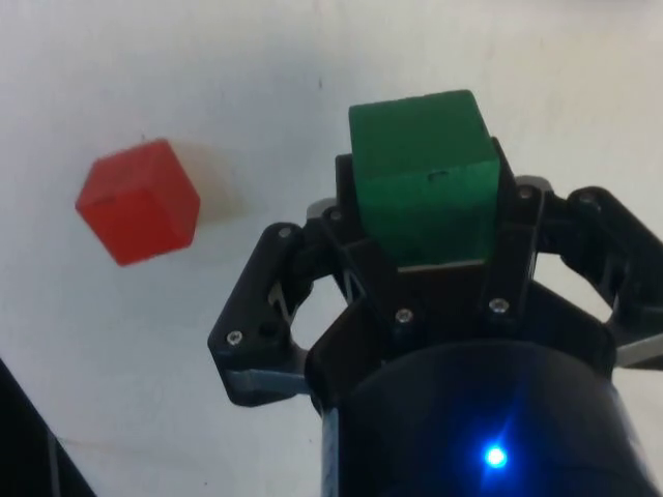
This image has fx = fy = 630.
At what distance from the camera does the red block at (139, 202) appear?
35.6 centimeters
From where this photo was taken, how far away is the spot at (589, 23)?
34.7 centimeters
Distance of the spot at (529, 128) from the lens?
39.1 centimeters
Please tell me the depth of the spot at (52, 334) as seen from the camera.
50.4 centimeters
